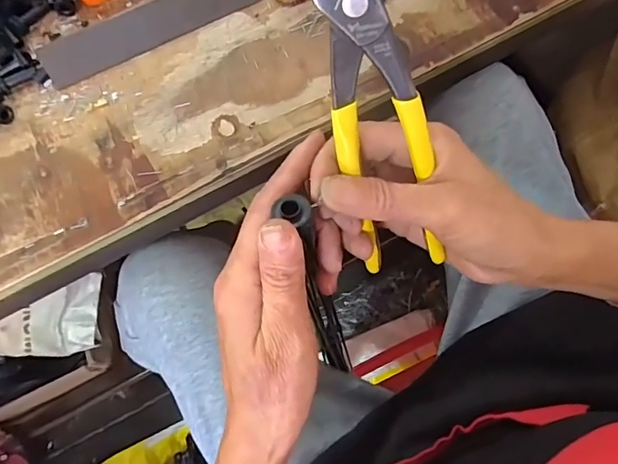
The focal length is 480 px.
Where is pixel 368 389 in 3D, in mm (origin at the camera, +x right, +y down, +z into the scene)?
(62, 160, 501)

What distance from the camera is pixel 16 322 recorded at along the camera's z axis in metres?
0.851

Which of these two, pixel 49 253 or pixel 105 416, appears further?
pixel 105 416

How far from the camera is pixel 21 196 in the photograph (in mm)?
446

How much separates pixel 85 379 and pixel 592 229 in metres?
0.934

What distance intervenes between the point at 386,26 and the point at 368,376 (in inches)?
37.06

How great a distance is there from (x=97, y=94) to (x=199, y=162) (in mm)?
126

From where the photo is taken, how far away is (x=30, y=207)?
0.443 metres

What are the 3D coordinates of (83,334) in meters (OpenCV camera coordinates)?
(-0.378, 0.171, 0.861)

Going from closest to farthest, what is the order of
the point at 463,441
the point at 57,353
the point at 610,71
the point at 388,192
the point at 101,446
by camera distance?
the point at 388,192 → the point at 463,441 → the point at 610,71 → the point at 57,353 → the point at 101,446

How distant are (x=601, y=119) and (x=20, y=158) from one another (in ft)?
2.101

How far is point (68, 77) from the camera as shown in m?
0.472

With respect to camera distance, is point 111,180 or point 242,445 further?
point 111,180

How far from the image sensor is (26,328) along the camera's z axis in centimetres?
85.9

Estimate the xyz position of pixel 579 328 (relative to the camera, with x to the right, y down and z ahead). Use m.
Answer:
(0.249, 0.088, 0.432)

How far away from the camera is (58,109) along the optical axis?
468 millimetres

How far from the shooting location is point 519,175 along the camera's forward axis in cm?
44.7

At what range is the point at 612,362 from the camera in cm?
42.0

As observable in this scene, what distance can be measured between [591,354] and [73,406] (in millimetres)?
904

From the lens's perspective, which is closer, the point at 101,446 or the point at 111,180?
the point at 111,180

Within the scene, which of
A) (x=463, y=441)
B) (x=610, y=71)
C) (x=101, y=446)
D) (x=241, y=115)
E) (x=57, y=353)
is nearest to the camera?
(x=463, y=441)

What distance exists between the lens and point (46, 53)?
465mm

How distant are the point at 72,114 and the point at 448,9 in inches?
14.39
